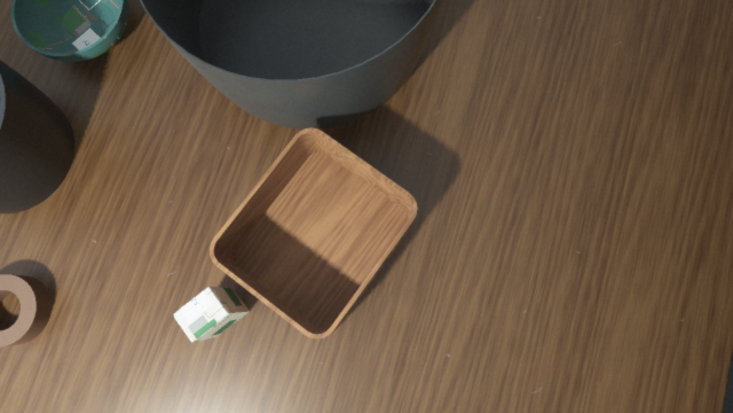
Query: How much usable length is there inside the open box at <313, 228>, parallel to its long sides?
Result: 121 millimeters
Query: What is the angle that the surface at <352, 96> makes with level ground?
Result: 86 deg
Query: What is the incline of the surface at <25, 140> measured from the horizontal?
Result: 88 deg
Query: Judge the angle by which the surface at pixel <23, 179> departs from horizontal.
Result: 86 deg
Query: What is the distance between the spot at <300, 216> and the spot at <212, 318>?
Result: 112 millimeters
